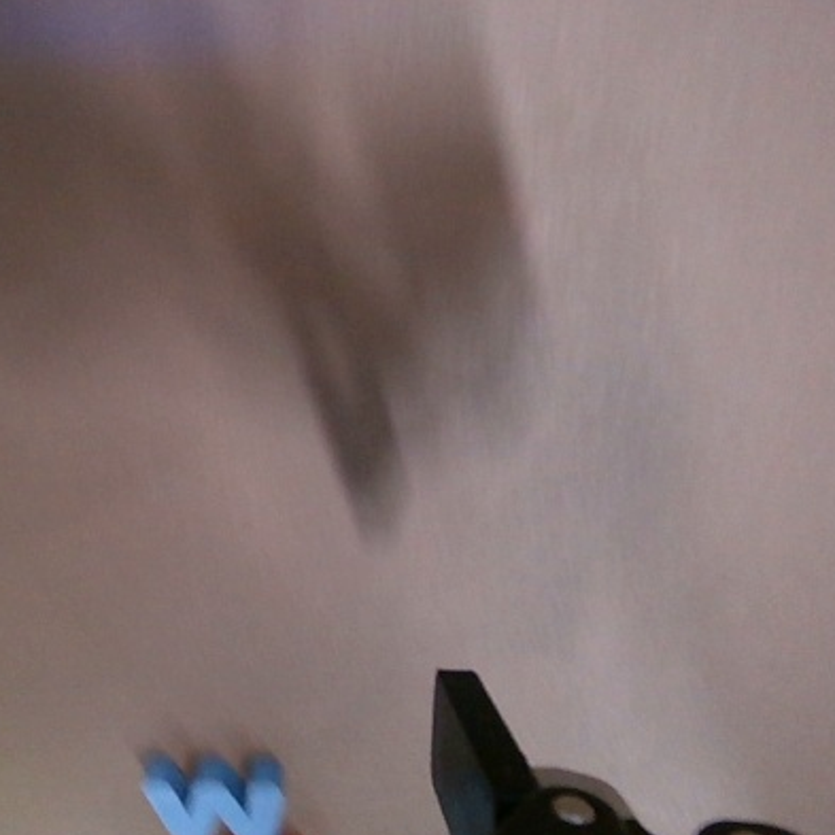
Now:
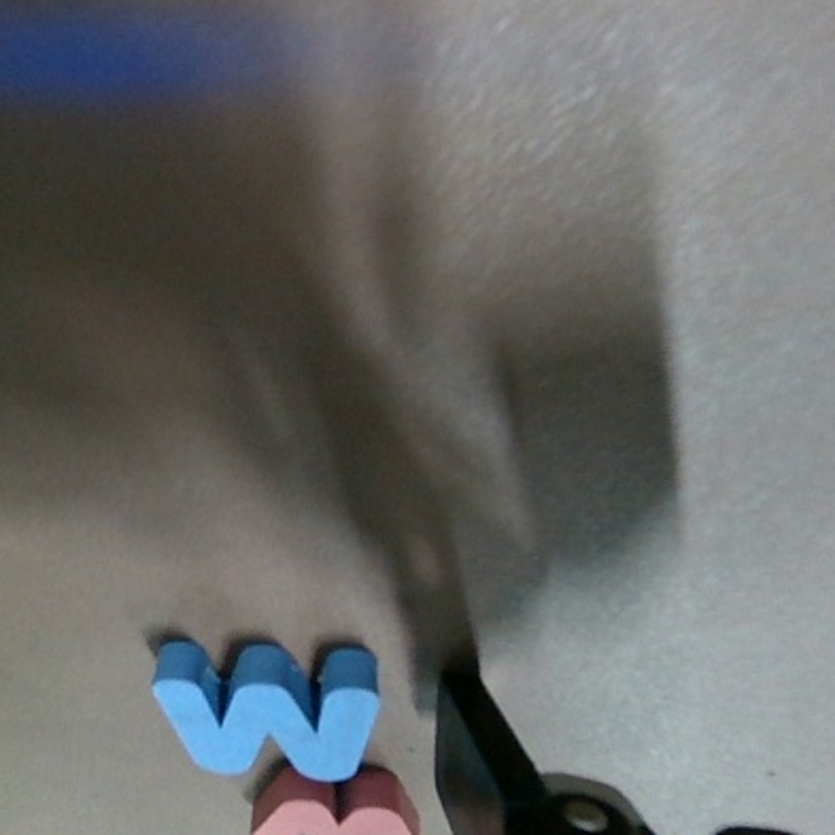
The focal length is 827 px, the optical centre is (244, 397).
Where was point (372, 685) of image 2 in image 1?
[281, 783]
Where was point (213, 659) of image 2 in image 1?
[180, 767]
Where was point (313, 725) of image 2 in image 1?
[246, 809]
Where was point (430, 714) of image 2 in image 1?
[321, 797]
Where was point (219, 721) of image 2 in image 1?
[185, 807]
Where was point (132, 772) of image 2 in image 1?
out of view
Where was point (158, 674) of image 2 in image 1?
[144, 776]
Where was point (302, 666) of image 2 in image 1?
[237, 768]
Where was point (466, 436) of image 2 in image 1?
[315, 641]
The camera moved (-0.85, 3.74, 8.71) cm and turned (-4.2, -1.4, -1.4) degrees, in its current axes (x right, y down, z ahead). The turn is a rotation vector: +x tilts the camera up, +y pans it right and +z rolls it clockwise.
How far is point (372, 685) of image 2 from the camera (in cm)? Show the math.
Match in image 1: (281, 783)
Lens distortion: small
Without the rotation = (281, 783) rotated by (4.2, 1.4, 1.4) degrees = (291, 713)
Disparity in x = 291 - 372 = -81 px
Pixels from centre = 291 - 244 = 47 px
Depth = (focal length * move right - pixels from centre * move ahead) / disparity = (827 * (-0.85) - 47 * 8.71) / (-81) = (-702.95 - 409.37) / (-81) = -1112.32 / (-81) = 13.7 cm
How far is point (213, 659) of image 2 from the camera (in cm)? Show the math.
Match in image 1: (180, 767)
Lens distortion: small
Without the rotation = (180, 767) rotated by (4.2, 1.4, 1.4) degrees = (194, 695)
Disparity in y = 695 - 659 = 36 px
Pixels from centre = 695 - 397 = 298 px
Depth = (focal length * move down - pixels from centre * move ahead) / disparity = (827 * 3.74 - 298 * 8.71) / 36 = (3092.98 - 2595.58) / 36 = 497.4 / 36 = 13.8 cm
